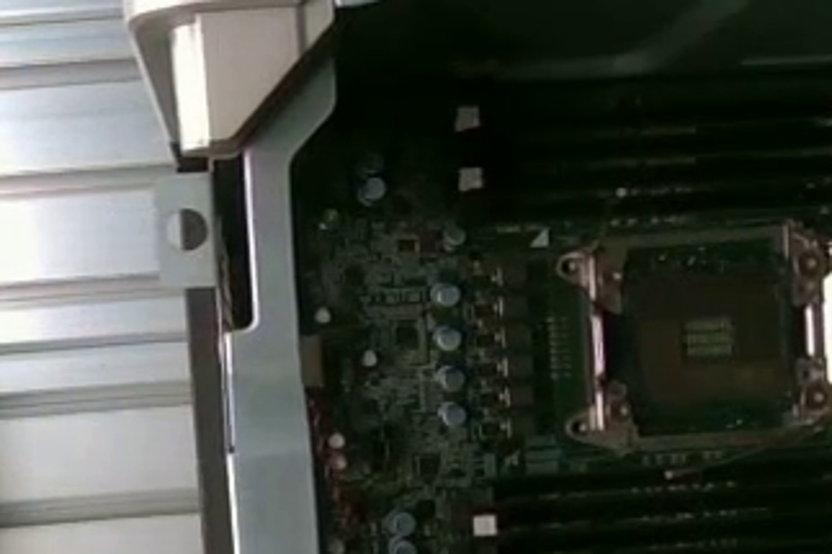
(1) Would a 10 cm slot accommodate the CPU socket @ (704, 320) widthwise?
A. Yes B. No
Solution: A
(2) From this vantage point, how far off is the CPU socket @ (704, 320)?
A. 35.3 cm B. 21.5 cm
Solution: A
